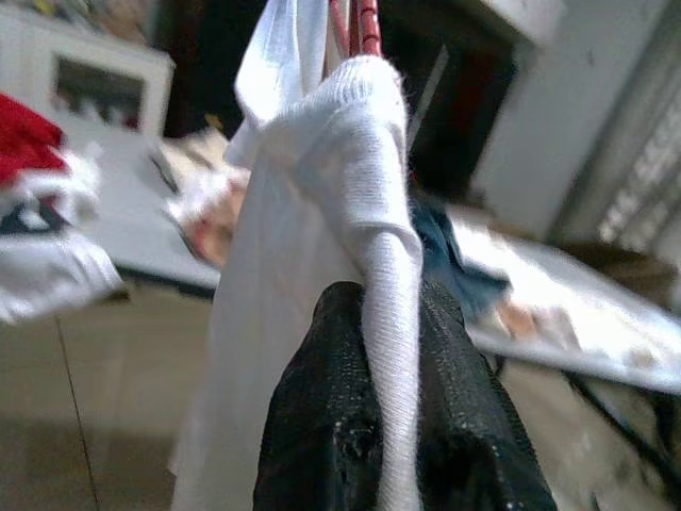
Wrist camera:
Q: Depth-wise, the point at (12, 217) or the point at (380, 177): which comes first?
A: point at (380, 177)
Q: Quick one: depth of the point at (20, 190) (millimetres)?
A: 459
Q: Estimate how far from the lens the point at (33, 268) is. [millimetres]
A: 393
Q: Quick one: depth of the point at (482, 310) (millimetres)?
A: 522
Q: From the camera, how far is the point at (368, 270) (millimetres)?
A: 70
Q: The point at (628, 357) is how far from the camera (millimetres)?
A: 625
